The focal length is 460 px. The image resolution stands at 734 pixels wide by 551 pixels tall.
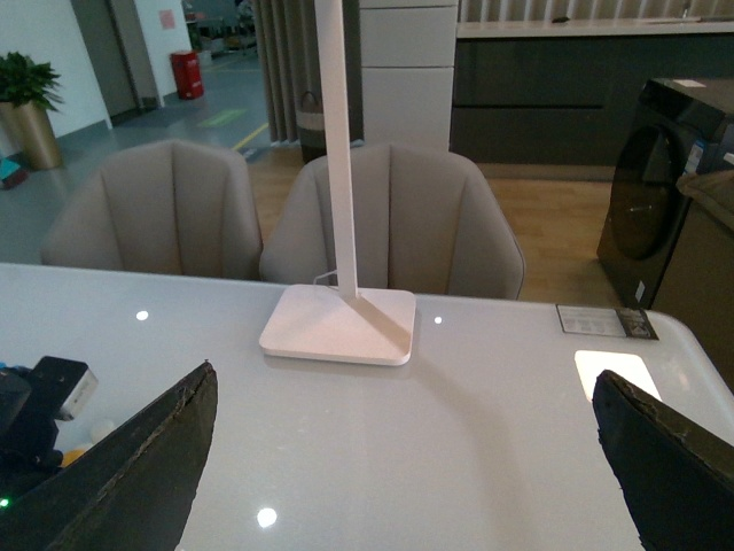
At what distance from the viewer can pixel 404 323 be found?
0.69m

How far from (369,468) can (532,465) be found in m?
0.18

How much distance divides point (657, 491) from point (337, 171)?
1.913 ft

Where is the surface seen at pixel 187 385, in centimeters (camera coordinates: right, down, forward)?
(-3.5, 2.0, 8.9)

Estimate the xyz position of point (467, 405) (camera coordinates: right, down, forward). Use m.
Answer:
(0.128, 0.159, 0.582)

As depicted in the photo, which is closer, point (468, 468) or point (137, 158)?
point (468, 468)

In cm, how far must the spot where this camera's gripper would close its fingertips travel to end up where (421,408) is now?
50.5

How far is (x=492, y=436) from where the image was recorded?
54.2cm

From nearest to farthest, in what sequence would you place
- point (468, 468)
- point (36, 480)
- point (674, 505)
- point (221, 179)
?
point (674, 505) → point (36, 480) → point (468, 468) → point (221, 179)

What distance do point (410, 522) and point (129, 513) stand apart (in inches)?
17.72

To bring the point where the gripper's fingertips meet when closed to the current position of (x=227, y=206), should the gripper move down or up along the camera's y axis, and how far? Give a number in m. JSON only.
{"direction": "up", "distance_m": 0.182}

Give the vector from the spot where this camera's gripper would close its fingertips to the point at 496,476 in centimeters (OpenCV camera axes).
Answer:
(13.4, 19.3, 39.9)

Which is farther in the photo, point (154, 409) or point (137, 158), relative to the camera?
point (137, 158)

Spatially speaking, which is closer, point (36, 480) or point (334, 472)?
point (36, 480)

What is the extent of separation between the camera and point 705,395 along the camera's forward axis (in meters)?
0.59

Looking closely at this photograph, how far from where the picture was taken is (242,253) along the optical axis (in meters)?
0.97

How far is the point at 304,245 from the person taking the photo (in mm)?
906

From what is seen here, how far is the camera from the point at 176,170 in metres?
1.01

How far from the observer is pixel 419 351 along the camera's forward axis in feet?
2.19

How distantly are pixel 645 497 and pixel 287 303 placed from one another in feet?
2.25

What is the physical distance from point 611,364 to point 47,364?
663 millimetres

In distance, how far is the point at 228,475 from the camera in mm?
505

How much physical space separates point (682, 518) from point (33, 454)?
408 millimetres

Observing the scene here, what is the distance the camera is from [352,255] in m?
0.70

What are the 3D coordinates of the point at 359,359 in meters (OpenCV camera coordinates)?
(-0.011, 0.110, 0.637)

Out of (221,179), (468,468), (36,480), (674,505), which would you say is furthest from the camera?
(221,179)

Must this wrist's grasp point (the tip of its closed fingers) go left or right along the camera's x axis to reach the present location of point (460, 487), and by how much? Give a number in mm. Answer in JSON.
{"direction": "right", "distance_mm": 93}
